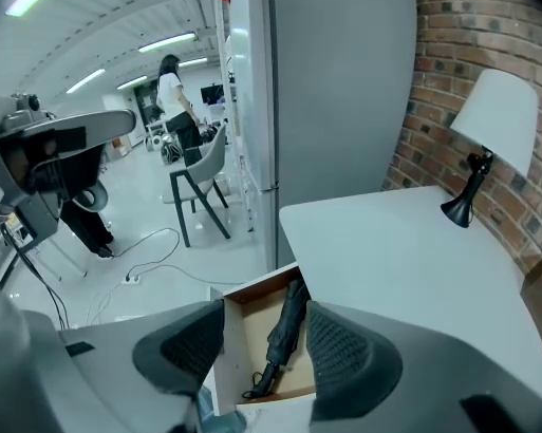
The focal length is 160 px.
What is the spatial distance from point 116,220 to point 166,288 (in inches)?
54.66

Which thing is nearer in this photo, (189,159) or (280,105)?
(280,105)

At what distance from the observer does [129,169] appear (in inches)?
108.54

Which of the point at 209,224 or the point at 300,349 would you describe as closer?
the point at 300,349

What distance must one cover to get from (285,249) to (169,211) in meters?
1.426

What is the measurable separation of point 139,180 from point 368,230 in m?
3.214

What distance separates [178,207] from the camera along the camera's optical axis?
0.932 metres

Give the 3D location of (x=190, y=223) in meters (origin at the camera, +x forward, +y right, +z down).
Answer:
(1.372, -0.735, 0.057)

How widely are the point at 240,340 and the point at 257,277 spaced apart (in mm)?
638

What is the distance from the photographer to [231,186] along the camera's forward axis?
1.762 meters

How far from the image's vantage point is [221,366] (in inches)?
9.28

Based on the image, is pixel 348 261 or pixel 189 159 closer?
pixel 348 261

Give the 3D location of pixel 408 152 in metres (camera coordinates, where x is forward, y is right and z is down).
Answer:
(0.516, 0.554, -0.265)

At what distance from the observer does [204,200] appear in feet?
3.172

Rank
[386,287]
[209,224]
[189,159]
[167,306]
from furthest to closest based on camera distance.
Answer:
1. [209,224]
2. [189,159]
3. [167,306]
4. [386,287]

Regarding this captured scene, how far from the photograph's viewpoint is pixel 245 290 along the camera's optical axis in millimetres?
414

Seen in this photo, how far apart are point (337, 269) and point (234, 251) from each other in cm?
100.5

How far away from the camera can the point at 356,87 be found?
13.73 inches

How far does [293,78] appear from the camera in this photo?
12.28 inches

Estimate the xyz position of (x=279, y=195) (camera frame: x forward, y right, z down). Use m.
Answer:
(0.516, 0.027, -0.067)

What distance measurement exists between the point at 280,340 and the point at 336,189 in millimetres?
514

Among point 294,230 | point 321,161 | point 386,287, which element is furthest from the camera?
point 321,161

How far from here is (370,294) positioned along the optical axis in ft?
0.615
